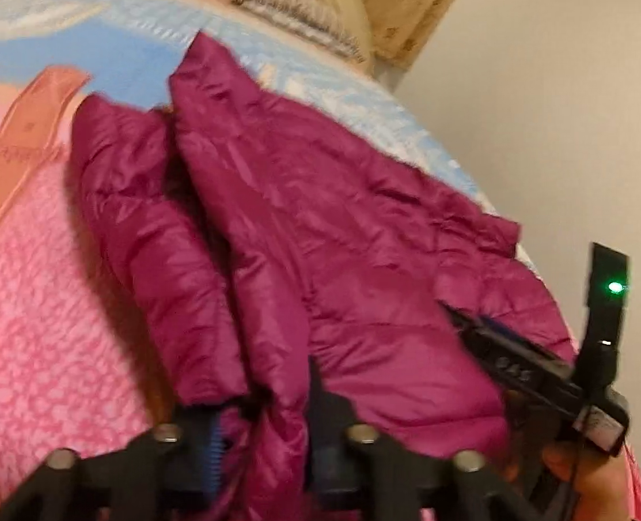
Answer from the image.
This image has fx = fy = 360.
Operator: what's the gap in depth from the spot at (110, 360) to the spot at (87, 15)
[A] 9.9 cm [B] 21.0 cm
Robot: B
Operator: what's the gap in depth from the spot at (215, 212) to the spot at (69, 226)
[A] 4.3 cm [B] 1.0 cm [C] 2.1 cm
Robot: C
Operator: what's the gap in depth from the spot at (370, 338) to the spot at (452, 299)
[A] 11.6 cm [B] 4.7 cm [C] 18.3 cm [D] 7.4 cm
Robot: A
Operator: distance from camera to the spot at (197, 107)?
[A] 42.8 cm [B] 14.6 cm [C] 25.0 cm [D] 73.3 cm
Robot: B
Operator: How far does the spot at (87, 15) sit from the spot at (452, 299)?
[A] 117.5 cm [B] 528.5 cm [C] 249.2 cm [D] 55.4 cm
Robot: D
